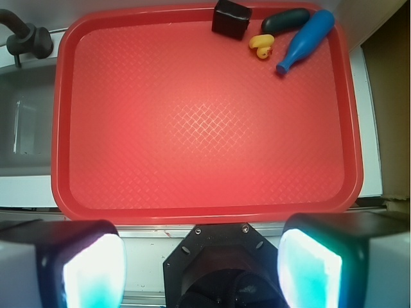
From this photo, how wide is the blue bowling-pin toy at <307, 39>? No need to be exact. 3 centimeters
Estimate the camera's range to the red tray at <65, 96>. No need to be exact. 30 centimeters
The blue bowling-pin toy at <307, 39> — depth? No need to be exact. 27 centimeters
